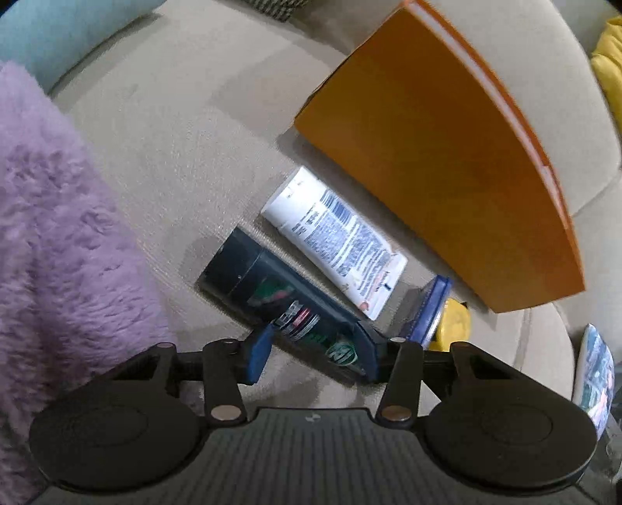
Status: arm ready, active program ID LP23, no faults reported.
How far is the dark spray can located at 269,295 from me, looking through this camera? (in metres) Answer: around 0.135 m
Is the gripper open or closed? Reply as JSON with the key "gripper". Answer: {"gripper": "open"}
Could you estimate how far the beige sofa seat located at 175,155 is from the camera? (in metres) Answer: around 0.150 m
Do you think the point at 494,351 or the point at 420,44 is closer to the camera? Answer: the point at 420,44
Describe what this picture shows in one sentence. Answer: A black robotic gripper is over a light-coloured sofa holding a dark bottle or can, a white tube, a large orange object and a few other small items, with a fluffy purple fabric on the left.
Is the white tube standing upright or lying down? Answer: The white tube is lying down on the sofa.
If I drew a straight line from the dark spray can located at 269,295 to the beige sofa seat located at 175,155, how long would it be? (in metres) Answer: around 0.100 m
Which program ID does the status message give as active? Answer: The active program ID is LP23.
